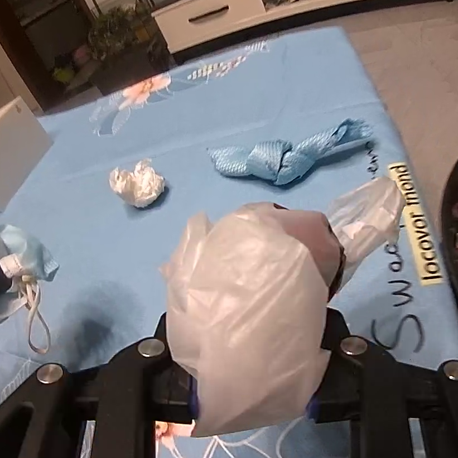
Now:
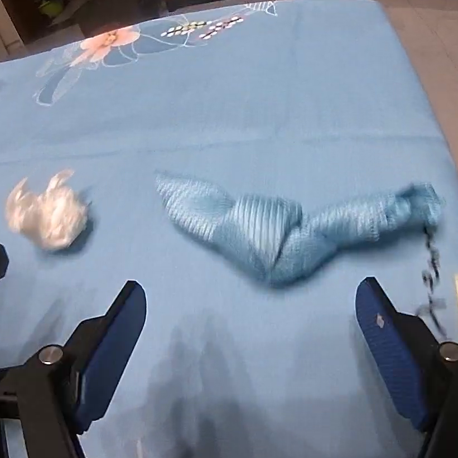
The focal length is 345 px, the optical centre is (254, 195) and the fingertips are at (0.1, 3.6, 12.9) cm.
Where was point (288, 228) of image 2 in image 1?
[284, 151]
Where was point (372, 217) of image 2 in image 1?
[328, 138]
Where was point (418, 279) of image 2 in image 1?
[365, 171]
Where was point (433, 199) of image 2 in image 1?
[365, 126]
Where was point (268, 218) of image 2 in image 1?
[272, 147]
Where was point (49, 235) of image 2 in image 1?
[142, 193]
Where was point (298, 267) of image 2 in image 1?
[293, 170]
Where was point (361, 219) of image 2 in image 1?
[322, 140]
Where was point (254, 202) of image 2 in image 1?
[265, 143]
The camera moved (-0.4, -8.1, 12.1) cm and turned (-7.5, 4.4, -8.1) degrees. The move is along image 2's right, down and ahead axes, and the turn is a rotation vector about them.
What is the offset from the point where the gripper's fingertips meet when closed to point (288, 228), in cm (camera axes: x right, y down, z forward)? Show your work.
Same point in image 1: (284, 151)
Lens distortion: small
With the camera's turn undone = (284, 151) rotated by (7.5, -4.4, 8.1) degrees = (267, 107)
Shift in y = 107 - 228 = -121 px
Pixels from centre = 107 - 195 = -88 px
Depth = (focal length · move down - pixels from centre · move ahead) / shift = (345 · (-8.1) - (-88) · 12.1) / (-121) = (-2794.5 - (-1064.8)) / (-121) = -1729.7 / (-121) = 14.3 cm
Right of the camera = (x - centre x) · depth / focal length = (288 - 254) · 14.3 / 345 = 1.4 cm
Down from the camera = (y - centre y) · depth / focal length = (228 - 195) · 14.3 / 345 = 1.4 cm
From the fingertips = (right, down, depth) - fingertips = (1.4, 1.4, 14.3) - (0.1, 3.6, 12.9) = (1.3, -2.2, 1.4) cm
Between the fingers? no
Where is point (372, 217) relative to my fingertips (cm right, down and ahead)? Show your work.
Same point in image 1: (328, 138)
Lens distortion: small
With the camera's turn undone = (328, 138) rotated by (7.5, -4.4, 8.1) degrees = (313, 101)
Shift in y = 101 - 217 = -116 px
Pixels from centre = 101 - 195 = -94 px
Depth = (focal length · move down - pixels from centre · move ahead) / shift = (345 · (-8.1) - (-94) · 12.1) / (-116) = (-2794.5 - (-1137.4)) / (-116) = -1657.1 / (-116) = 14.3 cm
Right of the camera ≈ 5.1 cm
Down from the camera ≈ 1.0 cm
From the fingertips = (right, down, depth) - fingertips = (5.1, 1.0, 14.3) - (0.1, 3.6, 12.9) = (5.0, -2.6, 1.4) cm
Between the fingers? no
